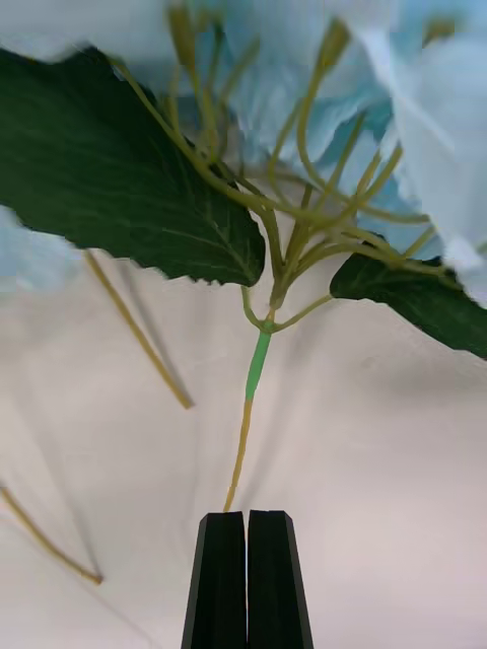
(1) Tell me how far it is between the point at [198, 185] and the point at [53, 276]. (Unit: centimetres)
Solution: The real-world distance between the point at [198, 185] and the point at [53, 276] is approximately 5.1 centimetres.
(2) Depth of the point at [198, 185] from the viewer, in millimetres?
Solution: The range from the camera to the point at [198, 185] is 102 millimetres.
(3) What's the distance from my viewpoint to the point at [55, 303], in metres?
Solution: From where the picture was taken, the point at [55, 303] is about 0.165 metres away.
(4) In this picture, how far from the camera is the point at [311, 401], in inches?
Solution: Along the camera's viewing axis, the point at [311, 401] is 6.9 inches out.
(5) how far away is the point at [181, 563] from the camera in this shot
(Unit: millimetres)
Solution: Looking through the camera, the point at [181, 563] is about 232 millimetres away.
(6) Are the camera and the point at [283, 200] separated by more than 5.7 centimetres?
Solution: yes
